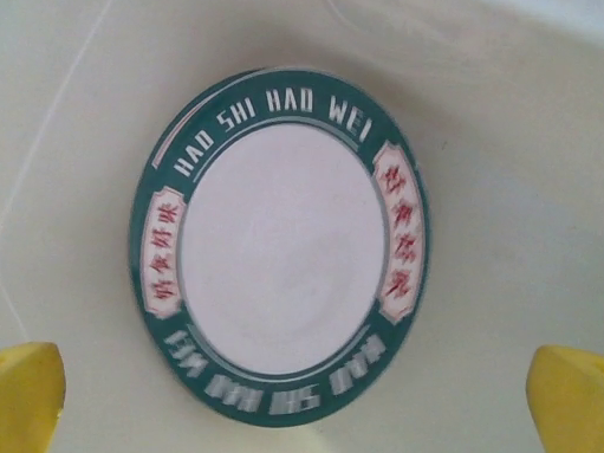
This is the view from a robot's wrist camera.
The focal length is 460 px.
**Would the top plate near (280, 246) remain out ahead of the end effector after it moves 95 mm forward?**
yes

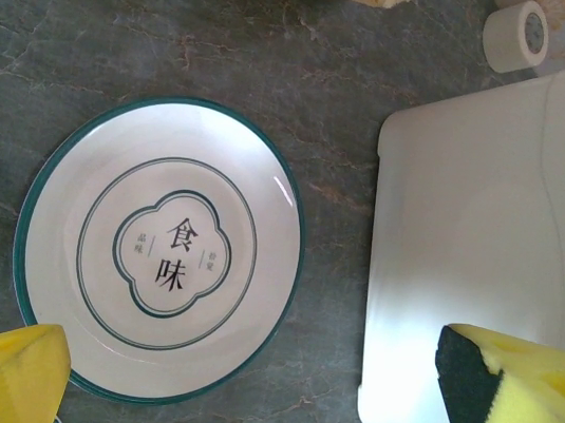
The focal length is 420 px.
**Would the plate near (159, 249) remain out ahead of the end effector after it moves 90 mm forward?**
yes

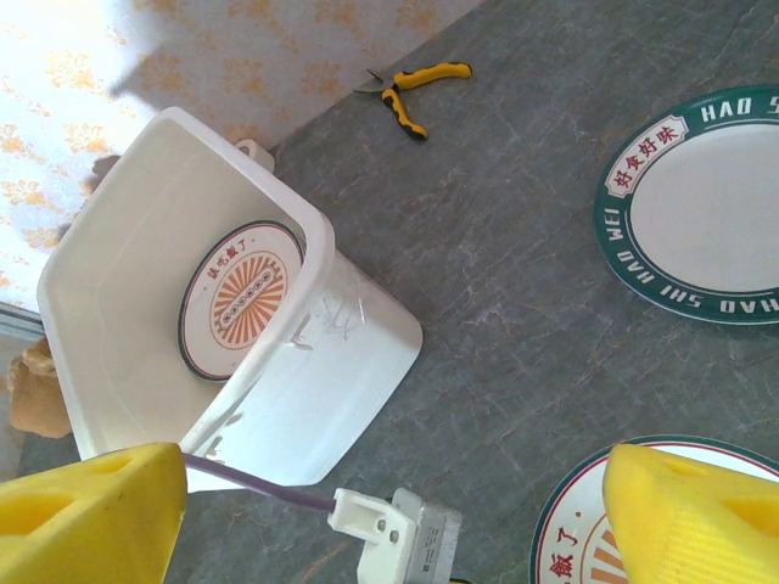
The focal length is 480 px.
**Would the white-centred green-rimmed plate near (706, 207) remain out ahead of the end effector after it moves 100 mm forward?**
yes

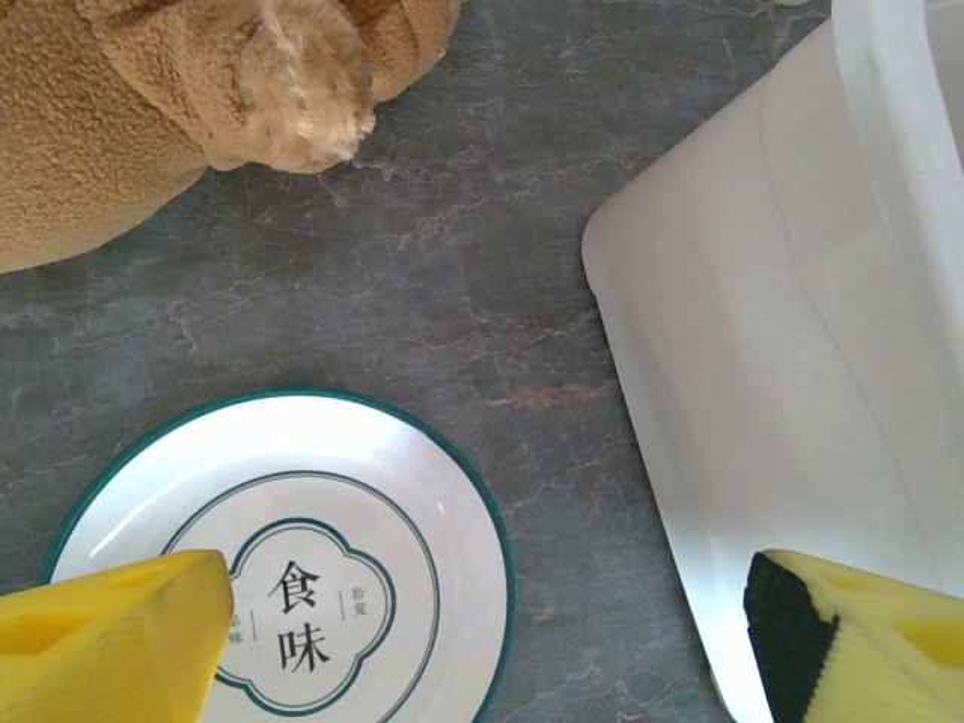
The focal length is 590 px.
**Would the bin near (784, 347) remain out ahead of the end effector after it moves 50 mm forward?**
yes

